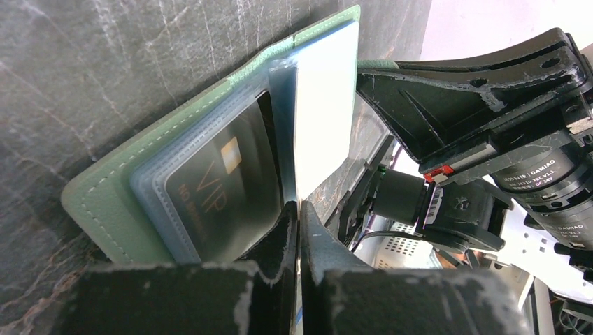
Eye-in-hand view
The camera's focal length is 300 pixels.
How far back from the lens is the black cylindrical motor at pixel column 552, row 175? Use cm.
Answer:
18.5
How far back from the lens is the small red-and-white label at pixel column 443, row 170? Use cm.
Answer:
20.0
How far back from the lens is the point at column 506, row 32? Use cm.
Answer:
48.6
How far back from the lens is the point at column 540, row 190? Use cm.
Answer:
19.3
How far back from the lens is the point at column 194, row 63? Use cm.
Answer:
9.1
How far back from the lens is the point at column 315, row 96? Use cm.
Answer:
15.4
